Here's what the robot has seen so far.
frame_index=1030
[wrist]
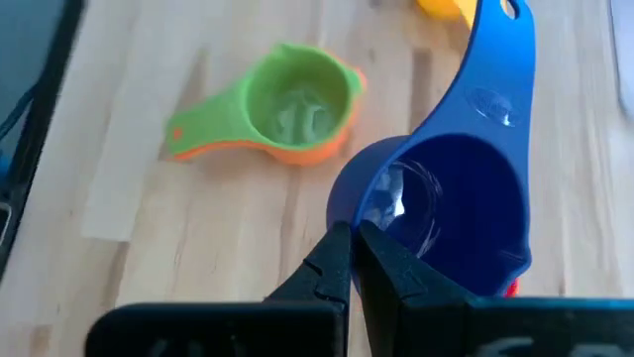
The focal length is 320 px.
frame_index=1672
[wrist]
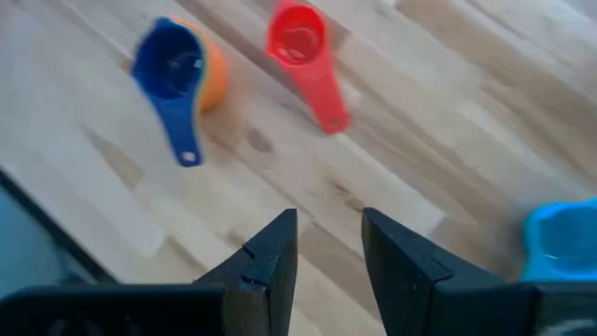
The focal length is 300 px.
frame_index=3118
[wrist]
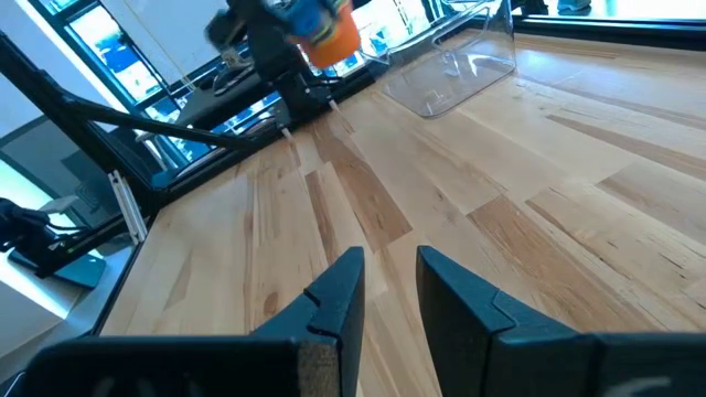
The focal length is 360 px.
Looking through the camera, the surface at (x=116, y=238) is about 0.758 m away.
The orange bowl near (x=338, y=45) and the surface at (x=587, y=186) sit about 0.280 m from each other.
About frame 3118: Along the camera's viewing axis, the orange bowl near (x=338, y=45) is 0.389 m out.
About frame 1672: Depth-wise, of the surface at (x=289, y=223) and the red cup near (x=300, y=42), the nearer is the surface at (x=289, y=223).
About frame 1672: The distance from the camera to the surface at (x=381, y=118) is 0.316 m.
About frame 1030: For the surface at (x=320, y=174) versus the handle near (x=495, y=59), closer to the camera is the handle near (x=495, y=59).
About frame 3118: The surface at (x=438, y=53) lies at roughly 0.448 m from the camera.
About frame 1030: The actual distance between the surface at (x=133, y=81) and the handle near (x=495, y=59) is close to 0.301 m.
